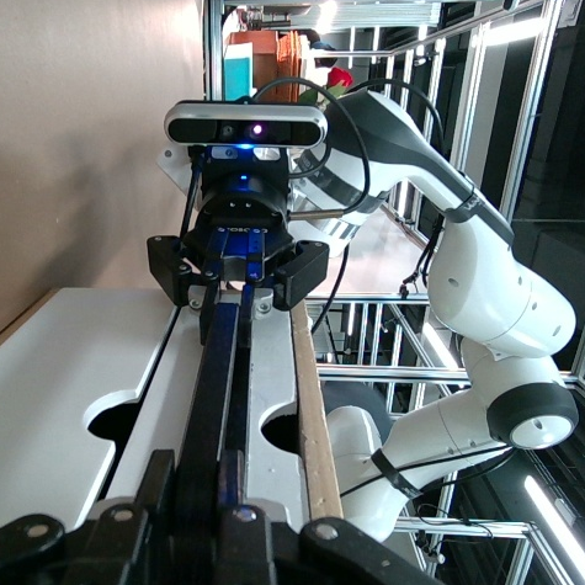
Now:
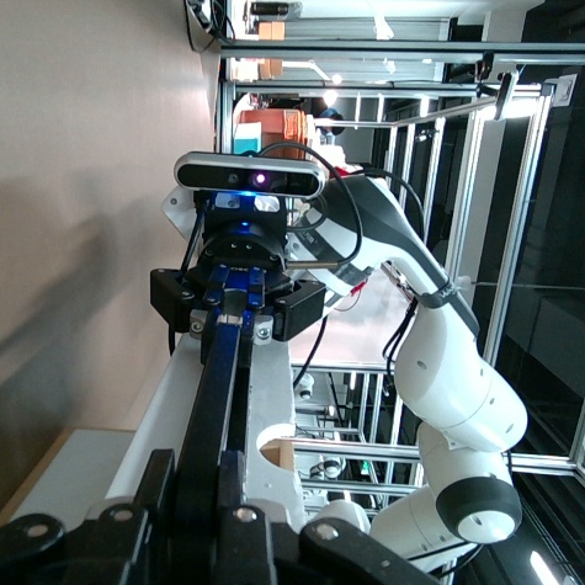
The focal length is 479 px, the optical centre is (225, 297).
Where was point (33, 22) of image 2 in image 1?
out of view
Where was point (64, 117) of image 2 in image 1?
out of view
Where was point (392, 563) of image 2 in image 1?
on the gripper
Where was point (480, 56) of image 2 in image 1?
out of view
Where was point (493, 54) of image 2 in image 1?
out of view
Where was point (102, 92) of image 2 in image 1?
out of view
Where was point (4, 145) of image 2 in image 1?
out of view
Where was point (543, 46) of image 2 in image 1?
out of view
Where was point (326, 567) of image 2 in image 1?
on the gripper
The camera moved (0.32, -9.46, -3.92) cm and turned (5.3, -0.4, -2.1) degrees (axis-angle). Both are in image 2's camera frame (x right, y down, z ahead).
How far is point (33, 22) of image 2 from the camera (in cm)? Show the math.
Same point in image 1: out of view, so can't triangulate
Depth by eye ≈ 34.5 cm
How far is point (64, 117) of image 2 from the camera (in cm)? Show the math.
Same point in image 1: out of view, so can't triangulate
Depth by eye ≈ 40.6 cm
